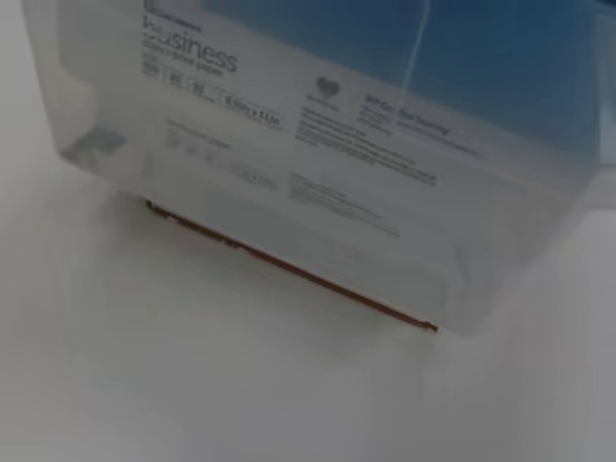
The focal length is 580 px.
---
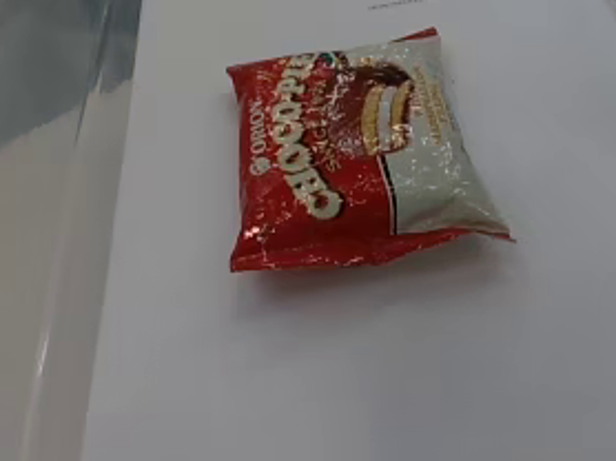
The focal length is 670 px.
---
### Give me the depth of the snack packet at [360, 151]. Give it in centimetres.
24

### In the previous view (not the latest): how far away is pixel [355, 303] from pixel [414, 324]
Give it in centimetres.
4

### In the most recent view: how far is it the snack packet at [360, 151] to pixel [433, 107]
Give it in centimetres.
4

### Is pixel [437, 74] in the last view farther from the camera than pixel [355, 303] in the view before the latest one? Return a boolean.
False

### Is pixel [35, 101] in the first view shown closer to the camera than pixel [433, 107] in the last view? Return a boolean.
False

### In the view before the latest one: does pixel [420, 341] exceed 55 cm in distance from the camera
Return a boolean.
False

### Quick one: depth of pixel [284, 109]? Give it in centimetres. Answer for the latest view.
26

